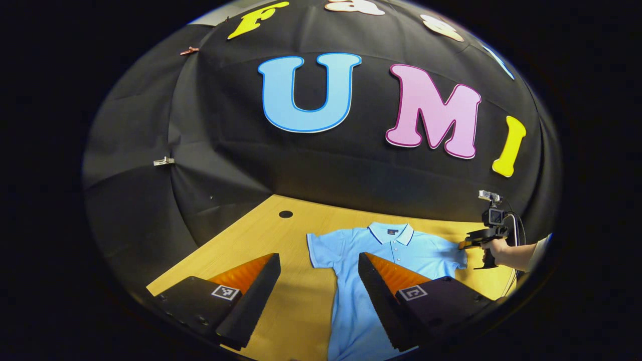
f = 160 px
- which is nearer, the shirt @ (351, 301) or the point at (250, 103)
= shirt @ (351, 301)
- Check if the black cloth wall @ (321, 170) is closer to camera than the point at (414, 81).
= No.
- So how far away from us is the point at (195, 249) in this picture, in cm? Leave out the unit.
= 50.9
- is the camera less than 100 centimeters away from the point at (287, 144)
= Yes.
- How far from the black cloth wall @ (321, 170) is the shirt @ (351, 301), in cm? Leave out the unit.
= 44.7
